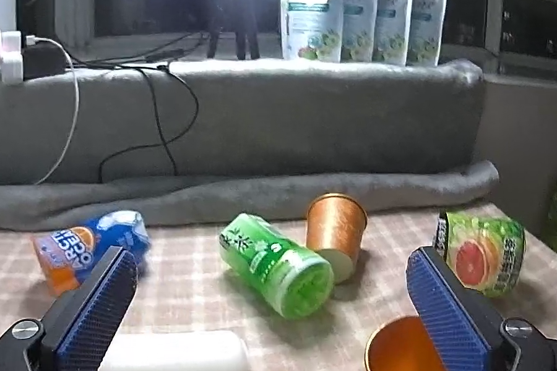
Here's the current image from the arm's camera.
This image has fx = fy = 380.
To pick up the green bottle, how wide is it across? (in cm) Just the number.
5.8

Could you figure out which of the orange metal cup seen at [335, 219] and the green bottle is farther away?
orange metal cup

